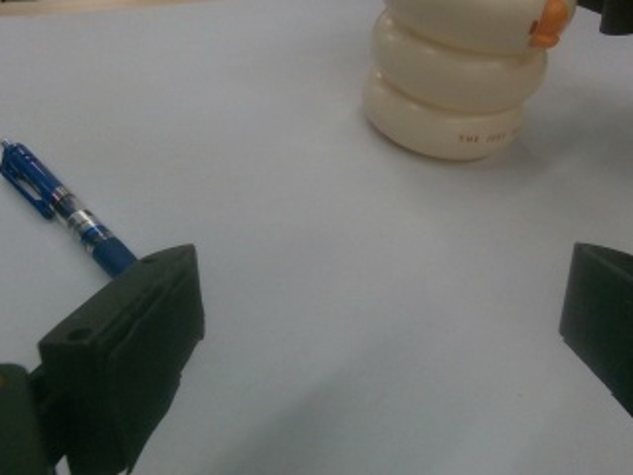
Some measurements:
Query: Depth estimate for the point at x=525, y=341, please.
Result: 170 millimetres
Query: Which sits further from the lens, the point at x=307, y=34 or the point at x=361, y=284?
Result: the point at x=307, y=34
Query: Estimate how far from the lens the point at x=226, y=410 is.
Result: 142 millimetres
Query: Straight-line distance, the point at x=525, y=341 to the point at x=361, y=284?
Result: 71 millimetres
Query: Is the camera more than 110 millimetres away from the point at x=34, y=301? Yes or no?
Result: yes
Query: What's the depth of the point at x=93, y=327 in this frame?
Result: 62 millimetres
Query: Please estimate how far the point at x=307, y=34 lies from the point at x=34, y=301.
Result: 303 millimetres
